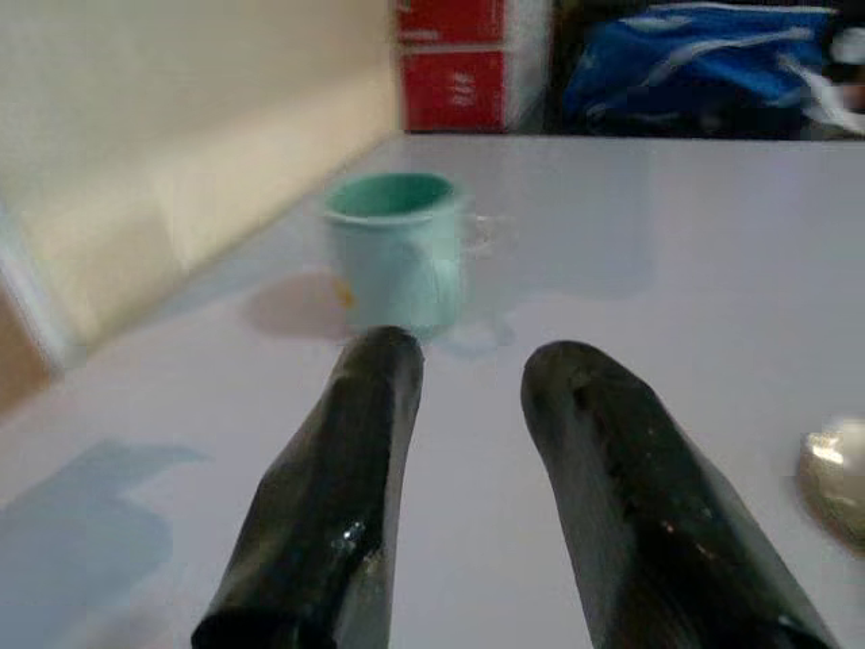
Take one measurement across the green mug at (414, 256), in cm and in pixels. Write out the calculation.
Physical size ≈ 7.3 cm
Edges: (333, 256), (462, 256)
Size in the image = 462 - 333 = 129 px
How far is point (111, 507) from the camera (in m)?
0.24
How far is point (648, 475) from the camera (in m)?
0.06
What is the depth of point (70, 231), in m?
0.32
